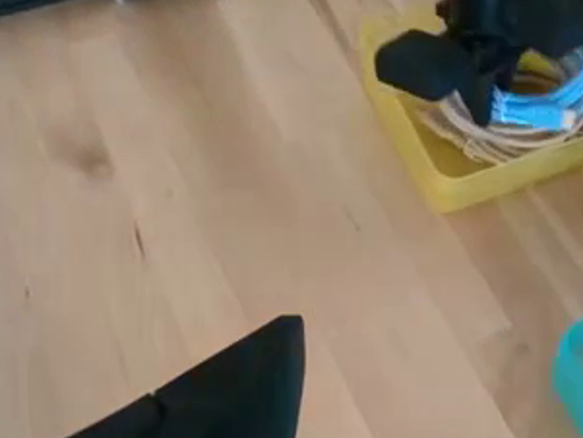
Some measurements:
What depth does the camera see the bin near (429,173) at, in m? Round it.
0.52 m
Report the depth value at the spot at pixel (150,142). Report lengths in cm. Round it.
59 cm
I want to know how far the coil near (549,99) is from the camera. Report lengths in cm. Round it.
49 cm
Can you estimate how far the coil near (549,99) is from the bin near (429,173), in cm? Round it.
12 cm
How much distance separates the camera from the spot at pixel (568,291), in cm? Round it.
49 cm
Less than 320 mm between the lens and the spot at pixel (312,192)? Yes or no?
no
